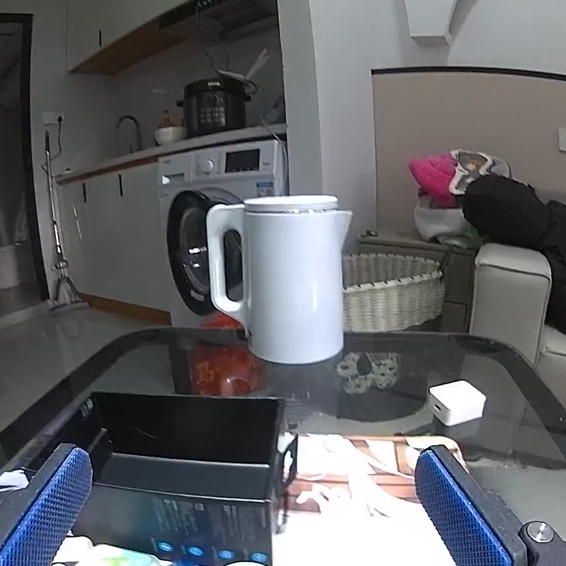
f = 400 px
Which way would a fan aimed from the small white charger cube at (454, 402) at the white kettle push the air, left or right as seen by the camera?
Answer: Left.
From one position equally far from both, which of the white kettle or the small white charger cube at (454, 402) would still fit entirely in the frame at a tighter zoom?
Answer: The small white charger cube.
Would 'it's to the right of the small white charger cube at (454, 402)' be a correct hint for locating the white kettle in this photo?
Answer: No.
